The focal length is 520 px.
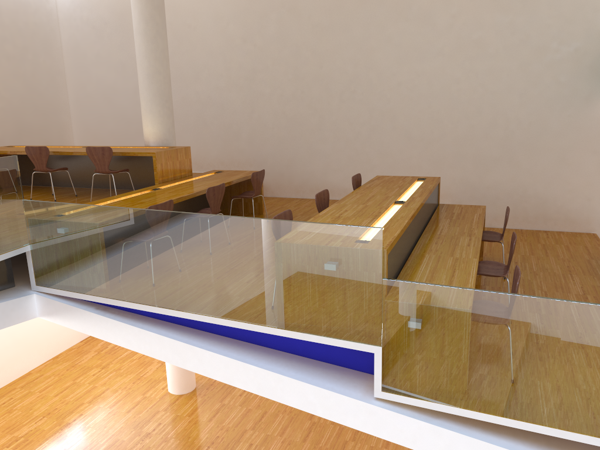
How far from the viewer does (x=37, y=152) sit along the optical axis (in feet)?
21.3

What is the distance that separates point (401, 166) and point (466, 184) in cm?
96

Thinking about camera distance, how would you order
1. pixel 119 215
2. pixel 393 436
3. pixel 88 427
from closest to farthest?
pixel 393 436 → pixel 119 215 → pixel 88 427

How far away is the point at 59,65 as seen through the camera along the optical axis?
931 cm

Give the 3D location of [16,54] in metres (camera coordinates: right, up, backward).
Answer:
(-4.62, 2.79, -8.48)

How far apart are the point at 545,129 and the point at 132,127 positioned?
21.8 ft

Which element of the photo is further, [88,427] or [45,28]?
[45,28]

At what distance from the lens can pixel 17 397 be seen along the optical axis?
826 cm

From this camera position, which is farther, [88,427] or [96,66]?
[96,66]

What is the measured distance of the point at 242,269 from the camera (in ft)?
11.8

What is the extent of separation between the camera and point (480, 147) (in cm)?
724

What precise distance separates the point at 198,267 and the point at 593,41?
19.0 feet

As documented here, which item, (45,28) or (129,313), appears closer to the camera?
(129,313)

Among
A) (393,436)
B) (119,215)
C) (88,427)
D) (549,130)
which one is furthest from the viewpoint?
(88,427)

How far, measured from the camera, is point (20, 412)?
7.86m

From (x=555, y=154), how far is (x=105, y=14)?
750 cm

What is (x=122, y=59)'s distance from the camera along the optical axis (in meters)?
8.95

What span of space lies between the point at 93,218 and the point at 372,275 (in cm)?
230

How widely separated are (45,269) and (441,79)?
18.1ft

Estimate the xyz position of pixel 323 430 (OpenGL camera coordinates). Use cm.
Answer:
(31, -276, -697)

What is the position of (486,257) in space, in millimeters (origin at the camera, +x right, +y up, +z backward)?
(2170, -379, -6061)

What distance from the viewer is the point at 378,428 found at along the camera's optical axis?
3.36m

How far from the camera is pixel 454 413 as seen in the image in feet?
10.4
